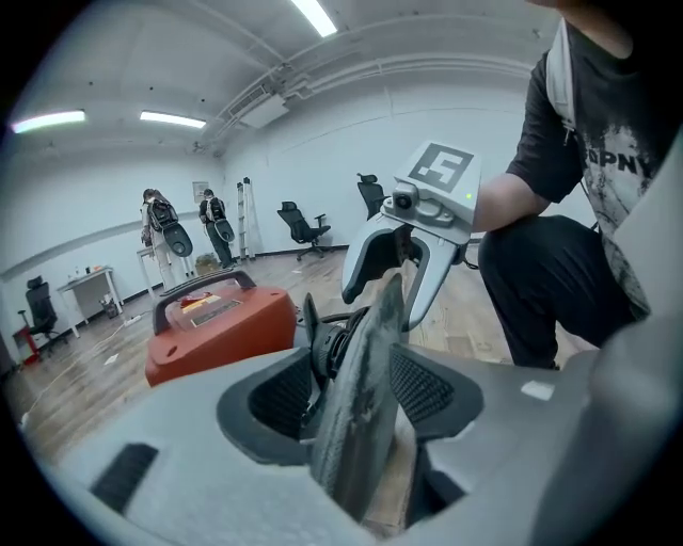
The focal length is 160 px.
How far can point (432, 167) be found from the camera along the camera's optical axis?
0.411 ft

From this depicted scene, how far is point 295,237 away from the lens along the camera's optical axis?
2.63 meters

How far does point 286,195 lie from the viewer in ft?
9.81

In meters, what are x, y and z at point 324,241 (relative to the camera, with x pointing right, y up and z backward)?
(-0.409, 0.555, -3.024)

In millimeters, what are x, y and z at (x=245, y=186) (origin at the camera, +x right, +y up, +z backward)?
(-2330, 1965, -3136)

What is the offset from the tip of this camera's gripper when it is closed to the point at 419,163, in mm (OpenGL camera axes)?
(64, 158, -22)

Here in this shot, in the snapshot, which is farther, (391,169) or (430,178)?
(391,169)

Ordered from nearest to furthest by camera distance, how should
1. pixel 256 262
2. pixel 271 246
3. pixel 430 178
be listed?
pixel 430 178 < pixel 256 262 < pixel 271 246

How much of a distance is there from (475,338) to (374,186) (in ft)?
7.35

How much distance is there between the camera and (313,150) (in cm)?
250.3

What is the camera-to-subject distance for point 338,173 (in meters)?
2.50

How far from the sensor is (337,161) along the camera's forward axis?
2436mm

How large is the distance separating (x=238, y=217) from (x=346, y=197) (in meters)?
2.71

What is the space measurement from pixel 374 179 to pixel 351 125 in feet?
3.67

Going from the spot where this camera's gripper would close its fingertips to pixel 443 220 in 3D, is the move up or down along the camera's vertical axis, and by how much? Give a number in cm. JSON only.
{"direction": "up", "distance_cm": 10.0}

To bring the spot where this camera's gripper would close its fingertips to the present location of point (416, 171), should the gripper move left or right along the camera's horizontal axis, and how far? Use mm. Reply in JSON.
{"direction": "right", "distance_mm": 60}

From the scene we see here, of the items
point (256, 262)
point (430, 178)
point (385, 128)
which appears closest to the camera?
point (430, 178)

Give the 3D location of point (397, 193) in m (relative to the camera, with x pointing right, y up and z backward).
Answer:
(0.050, 0.075, -0.145)

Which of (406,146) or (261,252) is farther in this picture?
(261,252)

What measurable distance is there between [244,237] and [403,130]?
393.7 centimetres

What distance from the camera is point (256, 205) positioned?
10.942 feet

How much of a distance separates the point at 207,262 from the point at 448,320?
13.830 feet

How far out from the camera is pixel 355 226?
2.72 metres

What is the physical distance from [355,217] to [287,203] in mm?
1280

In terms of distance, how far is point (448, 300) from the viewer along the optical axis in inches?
34.37

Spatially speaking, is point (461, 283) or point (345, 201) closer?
point (461, 283)

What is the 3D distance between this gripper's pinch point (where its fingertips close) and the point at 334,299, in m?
1.01
